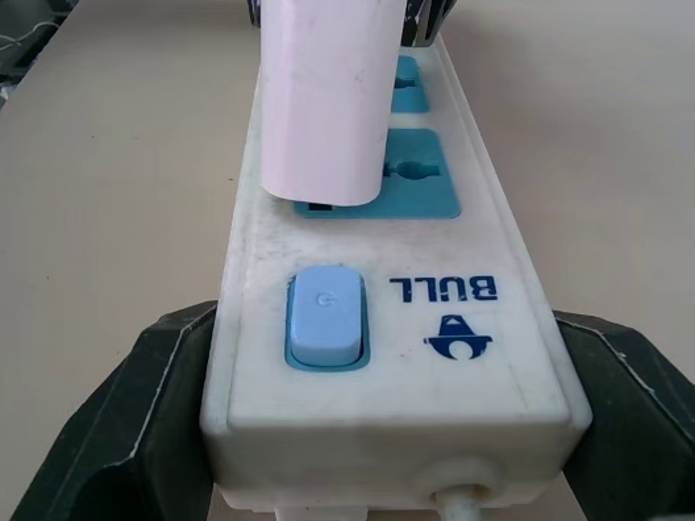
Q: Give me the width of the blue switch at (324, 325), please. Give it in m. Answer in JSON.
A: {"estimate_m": 0.011}
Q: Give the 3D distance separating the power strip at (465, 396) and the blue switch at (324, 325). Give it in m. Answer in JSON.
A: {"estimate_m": 0.023}
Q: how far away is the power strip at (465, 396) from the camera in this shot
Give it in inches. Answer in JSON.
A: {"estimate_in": 2.9}
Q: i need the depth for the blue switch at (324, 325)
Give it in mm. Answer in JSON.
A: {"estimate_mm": 79}
